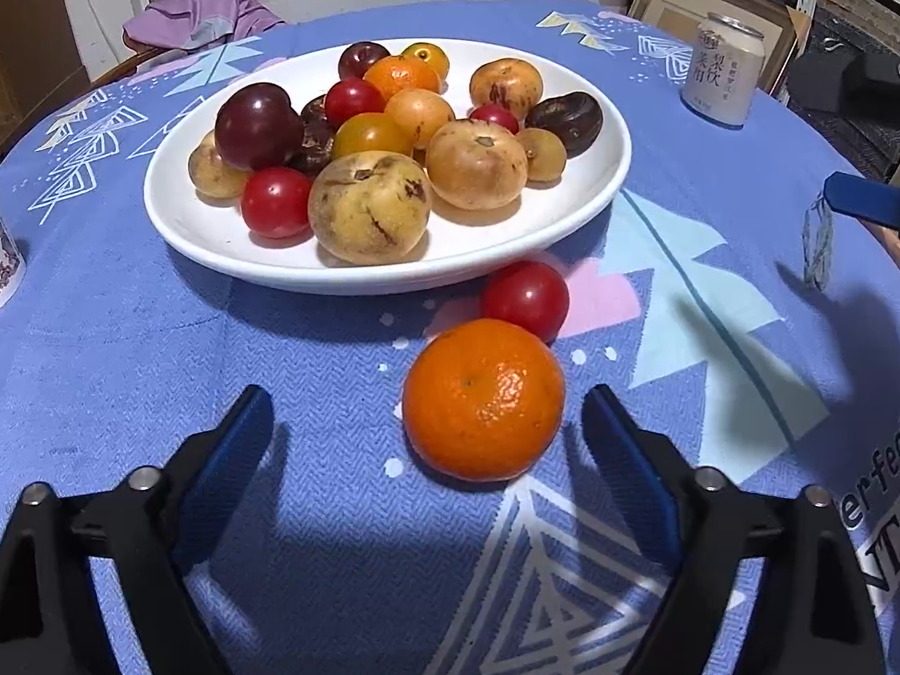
Could you check if the cloth seen at 216,13 is to the left or right of the orange seen at 485,388 in this image? Answer in JSON.
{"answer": "left"}

To be at the cloth seen at 216,13, must the orange seen at 485,388 go farther from the camera or closer to it? Answer in JSON.
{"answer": "farther"}

is the orange seen at 485,388 narrow enough for a gripper opening of 8 centimeters? Answer in JSON.
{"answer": true}

The orange seen at 485,388 won't move. To reach it, does the cloth seen at 216,13 go up or down in the image? Answer in JSON.
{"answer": "down"}

